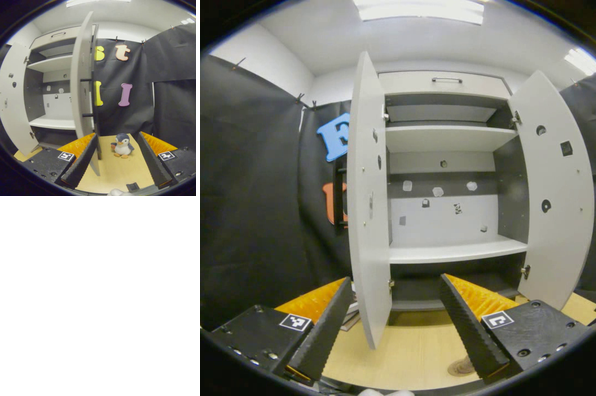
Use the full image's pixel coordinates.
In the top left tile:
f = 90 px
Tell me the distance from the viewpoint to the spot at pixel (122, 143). roughly 18.1 in
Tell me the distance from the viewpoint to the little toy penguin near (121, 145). roughly 18.6 in
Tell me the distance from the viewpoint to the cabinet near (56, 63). roughly 20.1 in
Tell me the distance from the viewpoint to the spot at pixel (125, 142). roughly 18.0 in
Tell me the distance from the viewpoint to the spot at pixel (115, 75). roughly 34.4 in
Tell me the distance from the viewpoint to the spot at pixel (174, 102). roughly 19.7 in
